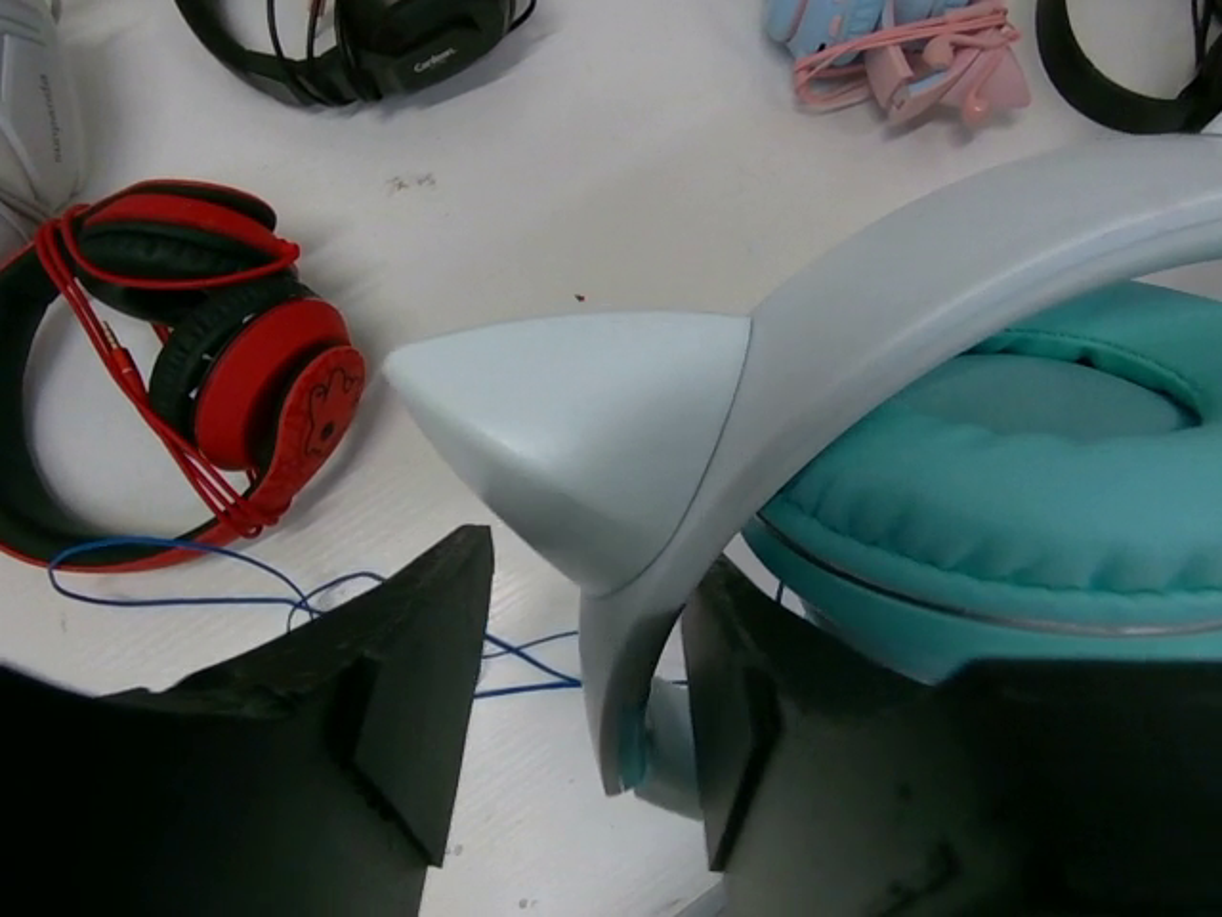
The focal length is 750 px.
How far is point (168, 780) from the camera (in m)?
0.05
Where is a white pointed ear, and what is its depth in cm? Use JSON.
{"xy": [579, 421], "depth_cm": 10.6}
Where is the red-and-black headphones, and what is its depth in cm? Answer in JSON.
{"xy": [256, 381], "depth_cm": 29.9}
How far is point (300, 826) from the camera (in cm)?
6.6
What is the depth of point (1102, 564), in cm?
8.8
